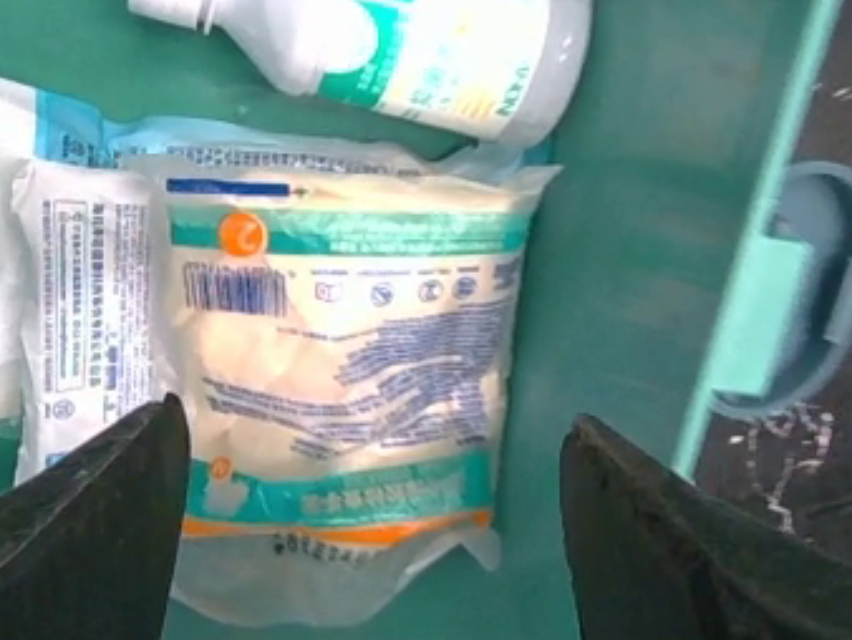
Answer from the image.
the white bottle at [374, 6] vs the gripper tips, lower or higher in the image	higher
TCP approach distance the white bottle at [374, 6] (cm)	9.8
